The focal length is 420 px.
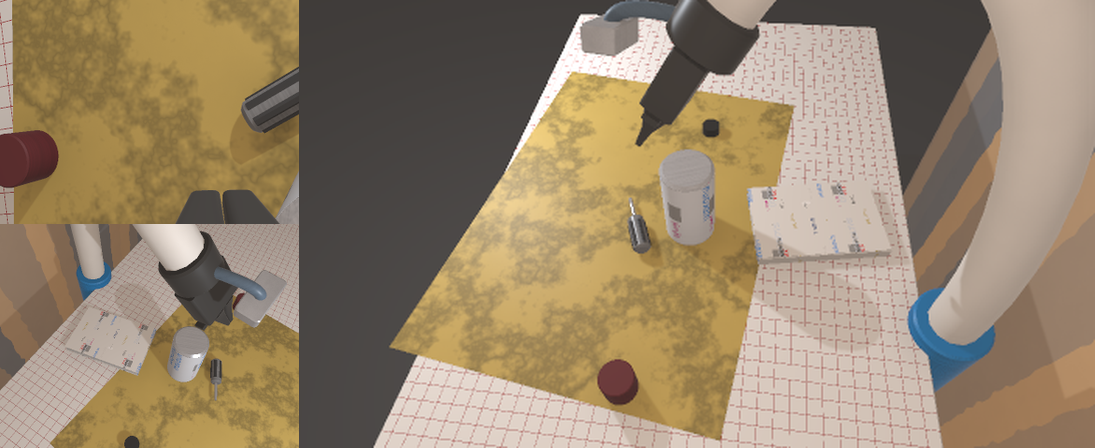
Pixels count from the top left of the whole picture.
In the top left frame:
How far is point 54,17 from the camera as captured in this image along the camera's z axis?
333 mm

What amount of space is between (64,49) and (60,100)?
0.132 feet

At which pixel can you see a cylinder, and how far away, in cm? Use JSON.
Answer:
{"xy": [22, 158], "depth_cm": 30.4}

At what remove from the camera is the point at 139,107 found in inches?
11.99

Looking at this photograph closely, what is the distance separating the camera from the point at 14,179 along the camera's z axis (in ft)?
1.01

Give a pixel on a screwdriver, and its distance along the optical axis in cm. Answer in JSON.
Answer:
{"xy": [296, 91], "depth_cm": 23.7}

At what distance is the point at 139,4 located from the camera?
0.30m

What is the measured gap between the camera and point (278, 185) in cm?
26.5

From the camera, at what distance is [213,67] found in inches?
11.05

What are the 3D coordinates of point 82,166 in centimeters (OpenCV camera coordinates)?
(-5.1, 4.2, 32.6)

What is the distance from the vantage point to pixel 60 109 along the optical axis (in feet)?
1.09

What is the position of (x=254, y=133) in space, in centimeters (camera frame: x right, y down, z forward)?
(6.9, 1.4, 27.0)

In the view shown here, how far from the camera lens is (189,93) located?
0.29m
